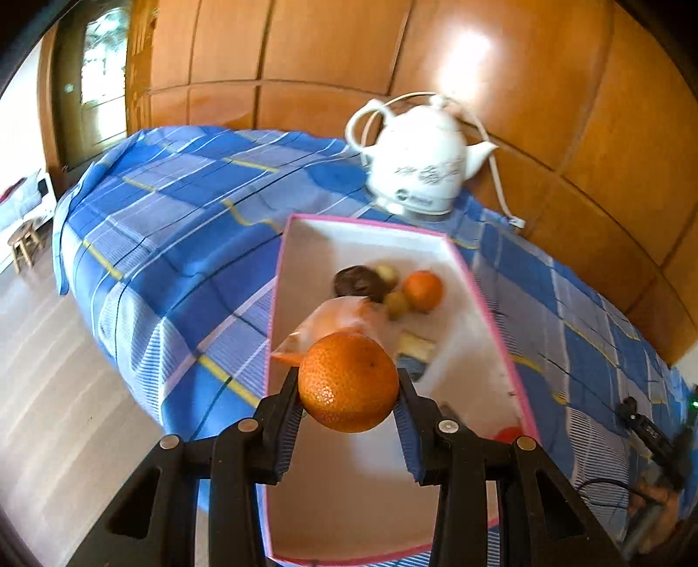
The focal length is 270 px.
The estimated depth of the point at <414, 459> from the camera is 67 millimetres.
From where the picture was taken, the point at <456, 113> is about 402 millimetres away.
Seen from the camera, the point at <546, 313> lies at a depth of 304 millimetres.
From where the picture was taken, the point at <286, 258> is about 244 millimetres away.
Between the point at <561, 178> and the point at <499, 262>, the distance is 282 millimetres.
The photo places the point at <347, 199> at a depth of 385 millimetres.
Judging by eye, the point at <499, 262> is 350 millimetres from the camera.
